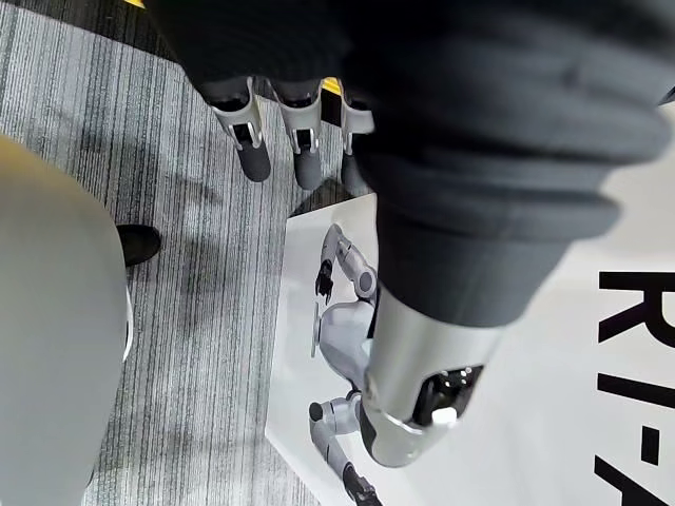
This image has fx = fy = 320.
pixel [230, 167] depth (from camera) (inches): 24.2
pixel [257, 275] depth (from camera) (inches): 24.9
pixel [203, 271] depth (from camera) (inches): 22.7
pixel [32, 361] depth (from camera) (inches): 5.4
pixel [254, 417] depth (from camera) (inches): 24.2
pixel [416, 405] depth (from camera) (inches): 4.2
